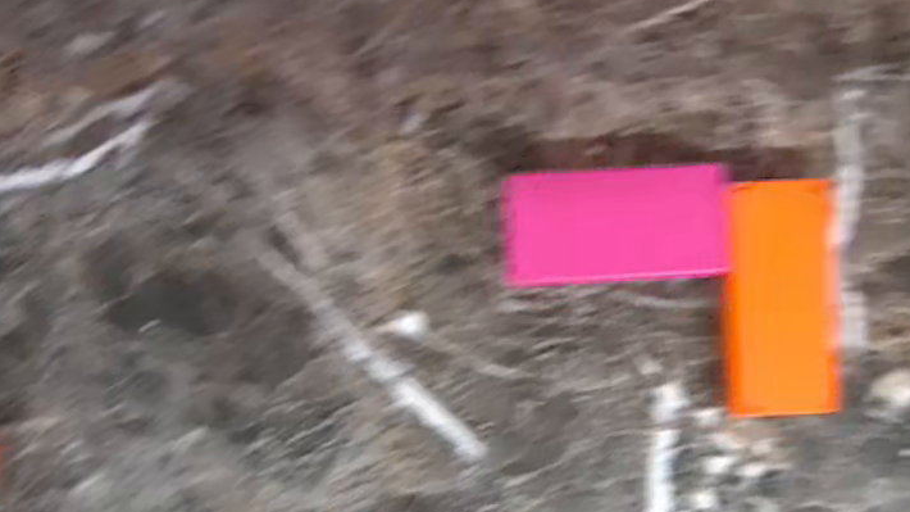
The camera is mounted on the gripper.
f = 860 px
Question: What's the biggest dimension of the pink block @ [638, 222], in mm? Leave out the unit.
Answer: 60

